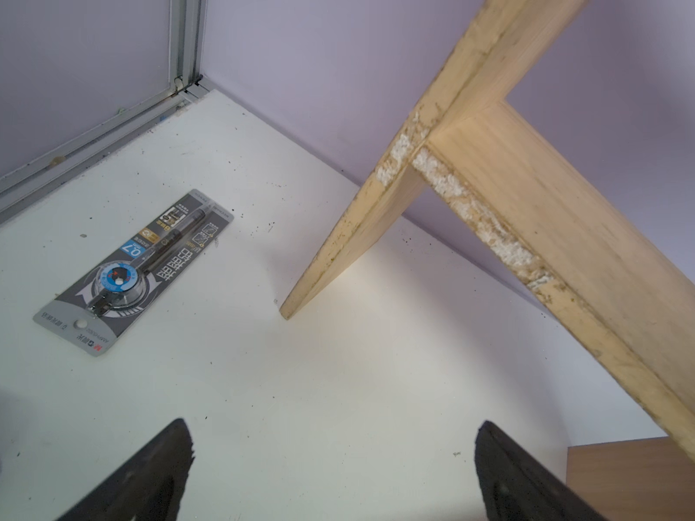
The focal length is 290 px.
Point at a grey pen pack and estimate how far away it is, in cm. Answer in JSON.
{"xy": [95, 310], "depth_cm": 23.6}
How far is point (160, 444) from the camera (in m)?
0.080
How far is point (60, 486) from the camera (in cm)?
18.3
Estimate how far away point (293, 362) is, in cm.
29.2
